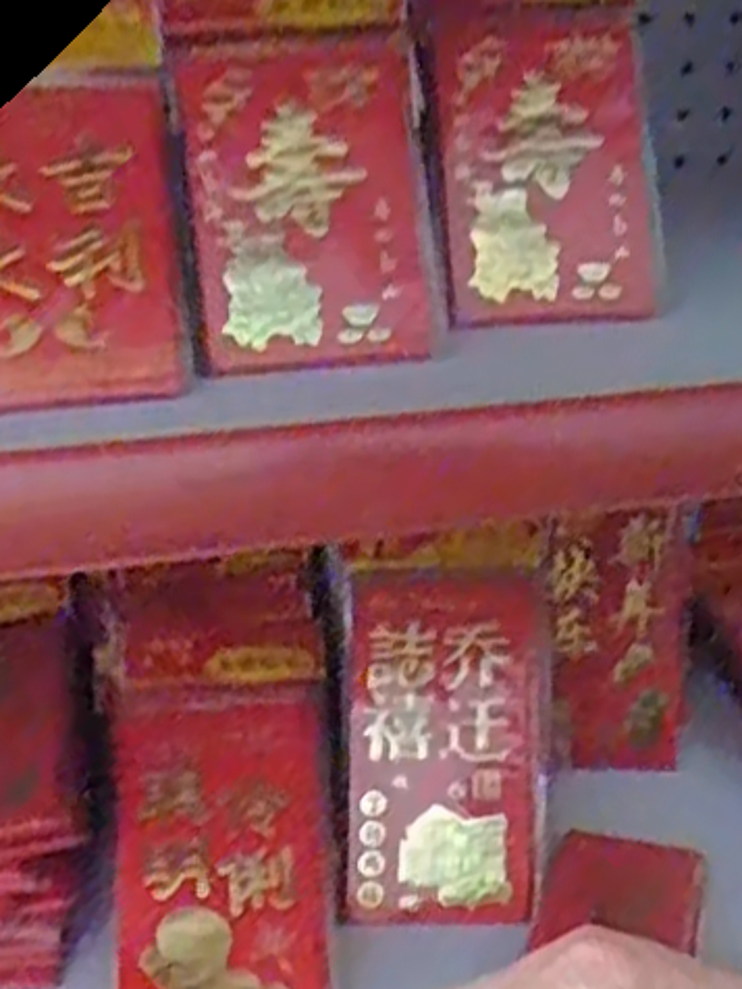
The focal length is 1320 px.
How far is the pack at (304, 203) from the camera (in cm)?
47.1
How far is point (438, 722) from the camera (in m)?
0.645
